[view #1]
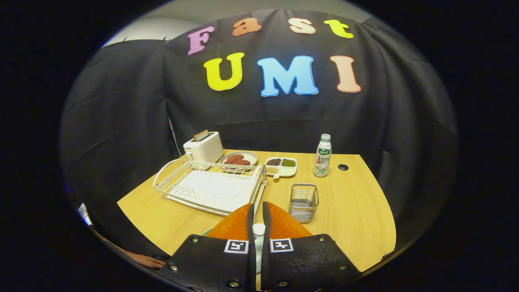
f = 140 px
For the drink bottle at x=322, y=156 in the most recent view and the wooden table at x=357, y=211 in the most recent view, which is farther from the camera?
Looks like the drink bottle.
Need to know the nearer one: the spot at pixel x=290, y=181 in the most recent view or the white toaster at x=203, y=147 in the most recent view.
That's the spot at pixel x=290, y=181 in the most recent view.
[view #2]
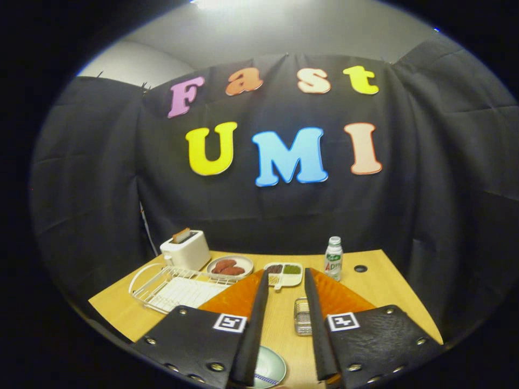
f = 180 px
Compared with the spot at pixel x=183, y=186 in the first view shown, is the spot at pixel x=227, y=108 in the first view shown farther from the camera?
Yes
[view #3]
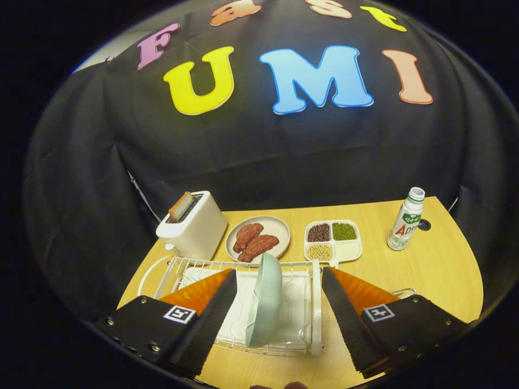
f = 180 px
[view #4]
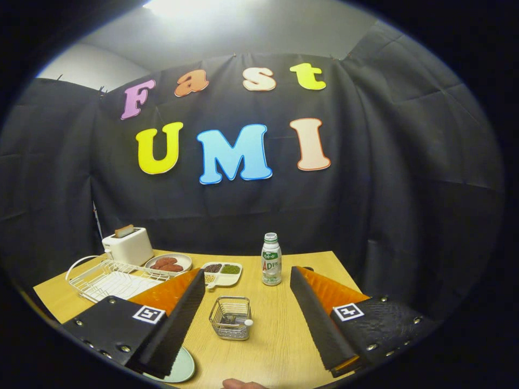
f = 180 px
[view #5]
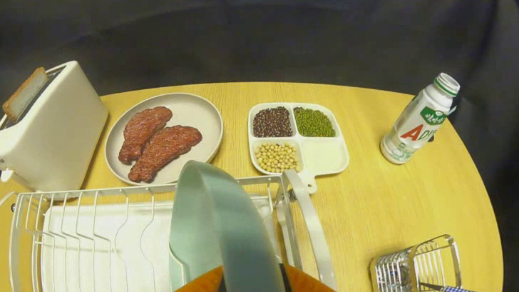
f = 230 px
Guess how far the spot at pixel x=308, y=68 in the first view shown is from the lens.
Its depth is about 648 millimeters.
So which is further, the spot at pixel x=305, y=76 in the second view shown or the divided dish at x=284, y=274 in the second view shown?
That's the spot at pixel x=305, y=76 in the second view shown.
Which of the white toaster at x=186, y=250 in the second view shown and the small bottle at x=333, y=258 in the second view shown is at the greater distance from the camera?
It would be the white toaster.
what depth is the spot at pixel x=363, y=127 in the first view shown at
Roughly 694 millimeters from the viewpoint.
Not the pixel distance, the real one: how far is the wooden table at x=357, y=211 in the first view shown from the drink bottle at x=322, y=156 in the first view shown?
Just about 275 millimeters.
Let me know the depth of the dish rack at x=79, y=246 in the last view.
221 millimeters, roughly.
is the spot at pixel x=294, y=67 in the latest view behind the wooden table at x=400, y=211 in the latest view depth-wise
Yes
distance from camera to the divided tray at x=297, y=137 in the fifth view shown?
Estimated at 363 millimeters.
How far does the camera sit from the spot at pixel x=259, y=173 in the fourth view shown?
Estimated at 811 millimeters.
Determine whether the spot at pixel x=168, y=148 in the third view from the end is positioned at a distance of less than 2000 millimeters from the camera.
Yes
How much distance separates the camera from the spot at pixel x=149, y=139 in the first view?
I'd say 816 millimeters.
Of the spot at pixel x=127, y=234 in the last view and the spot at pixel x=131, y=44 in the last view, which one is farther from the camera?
The spot at pixel x=131, y=44 in the last view sits farther back.
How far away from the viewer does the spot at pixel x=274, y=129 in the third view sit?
The depth is 568 millimeters.
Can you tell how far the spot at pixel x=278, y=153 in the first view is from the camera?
Depth: 807 millimeters.
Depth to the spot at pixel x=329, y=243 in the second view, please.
Its depth is about 501 millimeters.
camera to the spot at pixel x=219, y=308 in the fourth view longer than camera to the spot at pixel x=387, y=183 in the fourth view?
No
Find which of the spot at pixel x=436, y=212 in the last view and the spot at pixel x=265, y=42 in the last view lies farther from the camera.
It's the spot at pixel x=265, y=42 in the last view.
